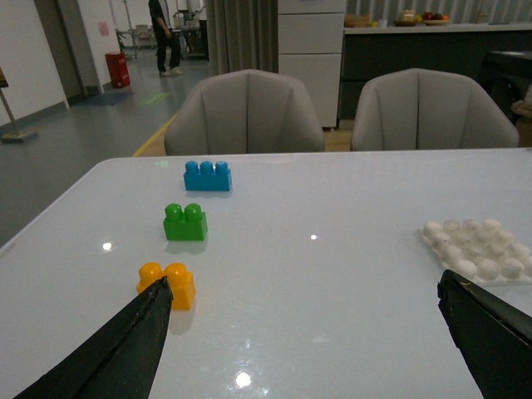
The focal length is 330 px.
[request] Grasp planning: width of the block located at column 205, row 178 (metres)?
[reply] 0.063 m
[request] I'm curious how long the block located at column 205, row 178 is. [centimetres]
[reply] 10.1 cm
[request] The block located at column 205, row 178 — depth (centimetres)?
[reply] 70.5 cm
